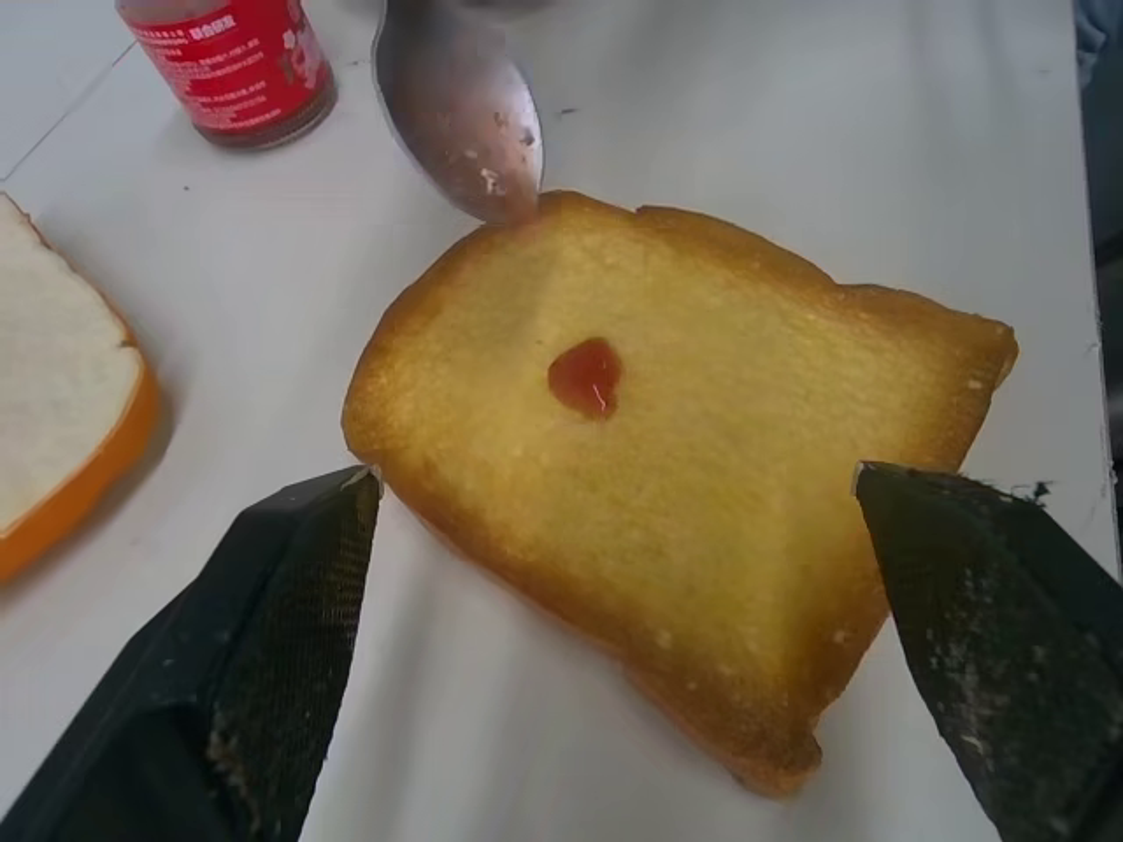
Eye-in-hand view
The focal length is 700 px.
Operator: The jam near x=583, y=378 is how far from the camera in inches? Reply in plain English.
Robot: Estimated at 6 in.
